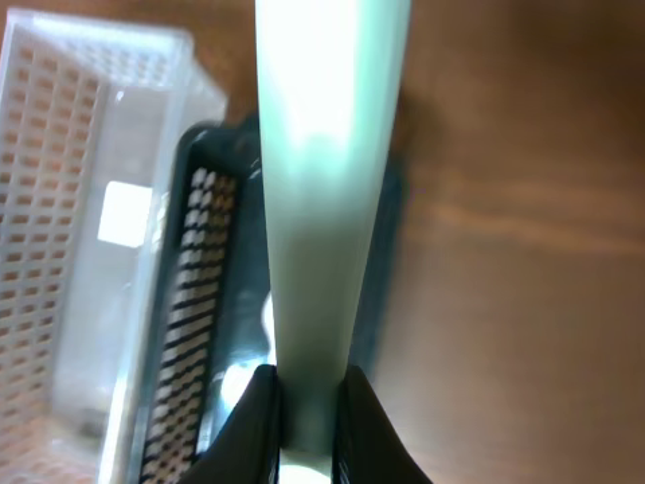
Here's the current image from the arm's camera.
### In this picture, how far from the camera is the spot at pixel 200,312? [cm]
It's 29.4 cm away.

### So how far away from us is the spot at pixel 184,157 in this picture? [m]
0.239 m from the camera.

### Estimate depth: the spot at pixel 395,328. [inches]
The camera is 12.2 in from the spot at pixel 395,328.

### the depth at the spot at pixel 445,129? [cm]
The spot at pixel 445,129 sits about 30.3 cm away.

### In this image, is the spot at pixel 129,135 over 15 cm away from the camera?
yes

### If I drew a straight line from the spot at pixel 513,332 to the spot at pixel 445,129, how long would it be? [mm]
roughly 146 mm

